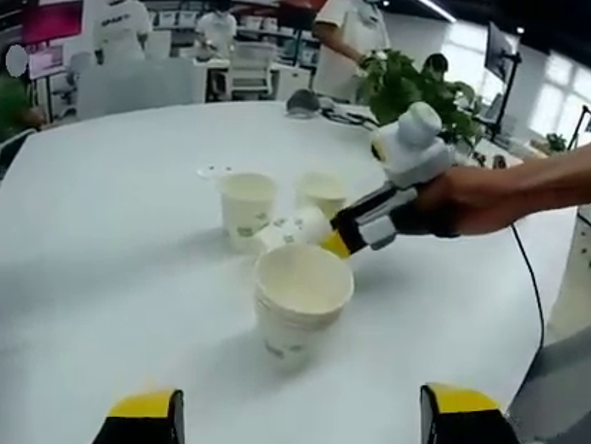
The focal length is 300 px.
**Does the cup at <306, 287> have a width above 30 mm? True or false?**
true

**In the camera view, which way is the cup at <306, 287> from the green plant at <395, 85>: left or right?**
left

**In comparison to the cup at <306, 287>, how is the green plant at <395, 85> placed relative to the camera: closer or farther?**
farther

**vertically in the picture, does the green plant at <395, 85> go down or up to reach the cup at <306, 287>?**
down

